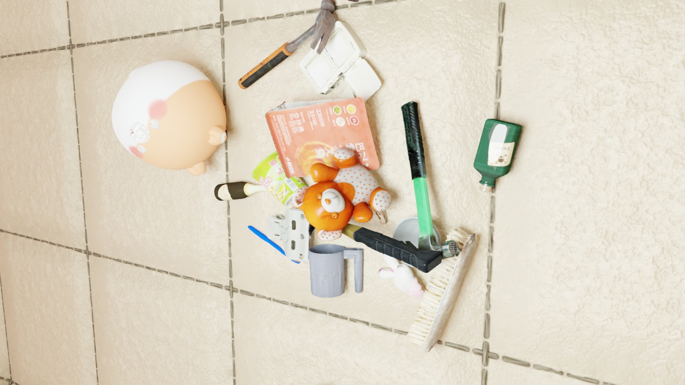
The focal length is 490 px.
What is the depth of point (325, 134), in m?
1.011
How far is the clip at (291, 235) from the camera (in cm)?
118.6
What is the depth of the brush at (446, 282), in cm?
97.5
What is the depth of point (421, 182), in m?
0.941
